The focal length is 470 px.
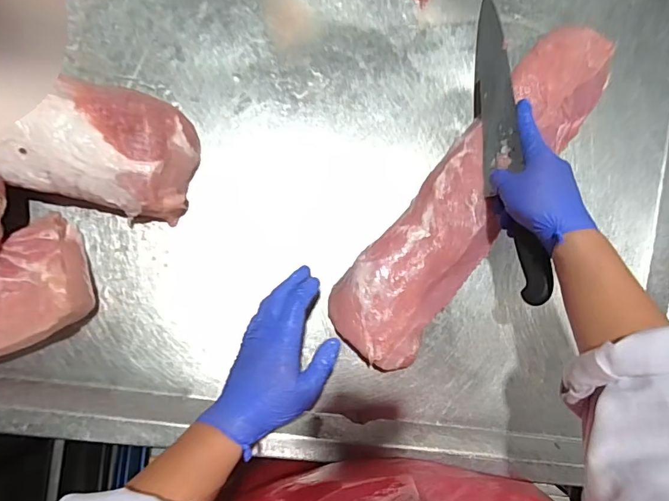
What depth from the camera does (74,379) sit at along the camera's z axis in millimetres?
510

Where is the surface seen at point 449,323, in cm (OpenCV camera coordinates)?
(13.7, 8.7, 52.9)

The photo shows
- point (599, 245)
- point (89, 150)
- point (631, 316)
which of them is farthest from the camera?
point (89, 150)

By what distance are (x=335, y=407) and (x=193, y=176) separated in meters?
0.294

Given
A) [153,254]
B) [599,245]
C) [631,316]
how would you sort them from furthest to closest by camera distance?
[153,254] → [599,245] → [631,316]

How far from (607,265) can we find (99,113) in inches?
19.02

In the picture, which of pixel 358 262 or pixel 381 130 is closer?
pixel 358 262

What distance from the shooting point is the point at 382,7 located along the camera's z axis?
0.566 metres

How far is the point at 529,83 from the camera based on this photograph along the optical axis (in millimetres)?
519

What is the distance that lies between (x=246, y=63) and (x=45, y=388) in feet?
1.308

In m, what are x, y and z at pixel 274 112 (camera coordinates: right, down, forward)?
(-0.060, -0.147, 0.550)

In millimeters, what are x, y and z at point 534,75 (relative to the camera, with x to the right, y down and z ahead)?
(225, -192, 519)

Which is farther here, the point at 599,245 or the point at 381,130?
the point at 381,130

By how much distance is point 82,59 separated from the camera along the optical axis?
55.3 cm

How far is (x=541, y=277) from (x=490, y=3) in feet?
1.088

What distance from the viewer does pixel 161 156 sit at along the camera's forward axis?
493 millimetres

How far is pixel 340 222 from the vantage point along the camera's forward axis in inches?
21.60

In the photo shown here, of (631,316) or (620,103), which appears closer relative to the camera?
(631,316)

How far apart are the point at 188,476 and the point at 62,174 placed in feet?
0.988

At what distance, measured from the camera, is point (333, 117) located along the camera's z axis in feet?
1.810

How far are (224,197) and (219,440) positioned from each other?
0.259m

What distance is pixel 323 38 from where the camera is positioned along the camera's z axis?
561 mm

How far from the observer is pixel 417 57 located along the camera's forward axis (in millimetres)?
563
